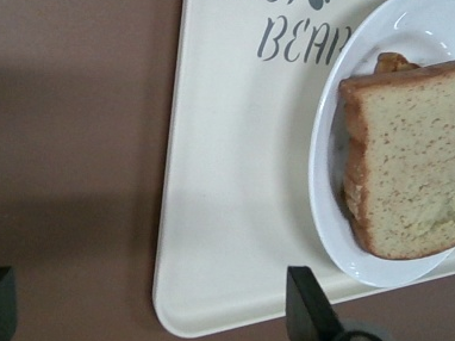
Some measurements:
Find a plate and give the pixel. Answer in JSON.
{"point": [416, 19]}
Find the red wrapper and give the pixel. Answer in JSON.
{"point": null}
